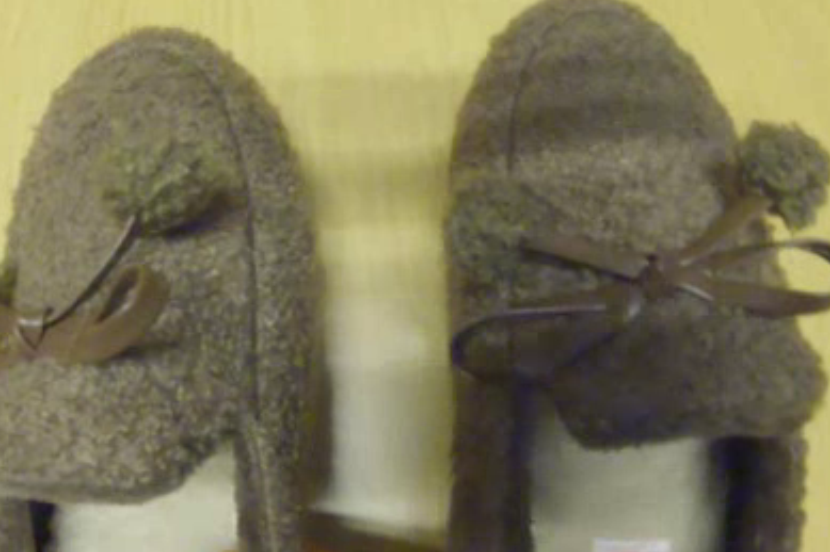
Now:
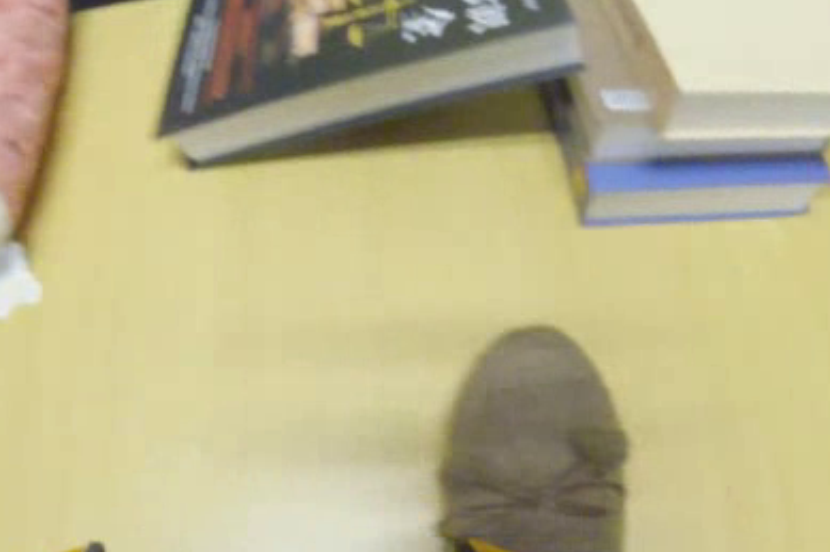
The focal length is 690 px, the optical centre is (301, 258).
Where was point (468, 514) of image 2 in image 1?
[516, 320]
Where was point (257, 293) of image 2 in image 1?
[134, 8]
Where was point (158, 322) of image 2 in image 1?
out of view
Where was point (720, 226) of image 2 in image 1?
out of view
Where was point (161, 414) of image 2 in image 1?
out of view
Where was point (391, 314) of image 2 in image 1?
[342, 20]
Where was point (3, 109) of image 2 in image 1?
out of view
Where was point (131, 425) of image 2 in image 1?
out of view
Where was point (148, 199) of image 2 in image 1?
out of view
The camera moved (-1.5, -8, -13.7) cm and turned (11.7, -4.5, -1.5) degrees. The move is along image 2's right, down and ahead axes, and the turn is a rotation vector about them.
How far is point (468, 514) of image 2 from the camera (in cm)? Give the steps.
In image 1: (516, 320)
Lens distortion: too large to triangulate
Depth by eye ≈ 26.5 cm
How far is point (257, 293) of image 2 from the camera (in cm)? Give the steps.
In image 1: (134, 8)
Lens distortion: too large to triangulate
Depth by eye ≈ 39.2 cm
